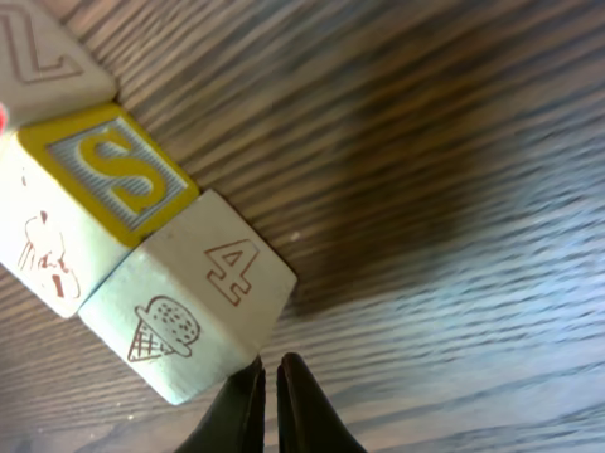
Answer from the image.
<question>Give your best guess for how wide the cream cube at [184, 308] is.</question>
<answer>Best guess: 4.0 cm.</answer>
